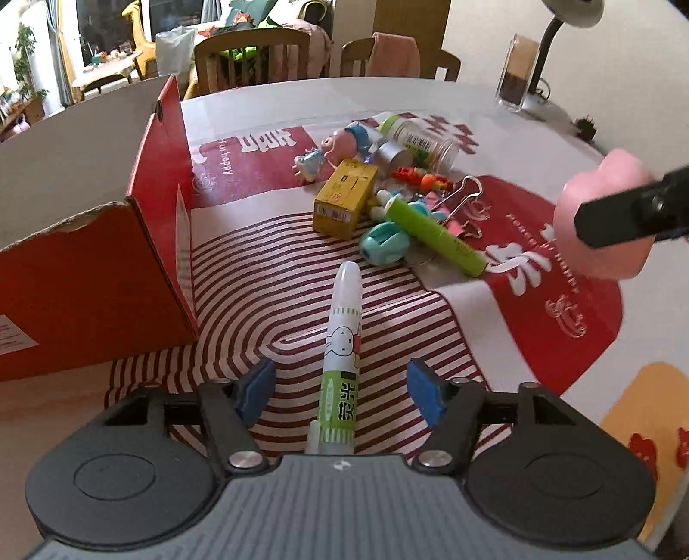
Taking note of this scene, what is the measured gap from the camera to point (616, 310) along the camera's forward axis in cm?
22.0

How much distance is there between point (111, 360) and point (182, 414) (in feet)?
0.385

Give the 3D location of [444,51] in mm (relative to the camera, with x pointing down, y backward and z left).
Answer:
(-820, -854, -357)

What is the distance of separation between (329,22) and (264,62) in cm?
57.9

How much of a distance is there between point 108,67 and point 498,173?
3.653m

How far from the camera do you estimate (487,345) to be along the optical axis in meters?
0.189

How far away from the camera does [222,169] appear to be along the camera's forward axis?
0.294 metres

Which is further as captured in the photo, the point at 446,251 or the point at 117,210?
the point at 446,251

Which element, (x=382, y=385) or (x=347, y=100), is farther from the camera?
(x=347, y=100)

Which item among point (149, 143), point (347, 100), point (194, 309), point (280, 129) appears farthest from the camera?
point (347, 100)

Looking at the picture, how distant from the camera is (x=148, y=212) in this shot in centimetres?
11.5

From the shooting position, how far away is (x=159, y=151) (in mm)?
152

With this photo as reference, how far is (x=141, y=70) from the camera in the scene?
2.786 metres

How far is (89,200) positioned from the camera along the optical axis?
25.5 cm

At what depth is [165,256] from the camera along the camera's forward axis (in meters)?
0.133

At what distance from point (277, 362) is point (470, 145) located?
0.366 metres

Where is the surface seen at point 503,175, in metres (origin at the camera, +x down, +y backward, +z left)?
(-0.134, -0.333, -0.192)
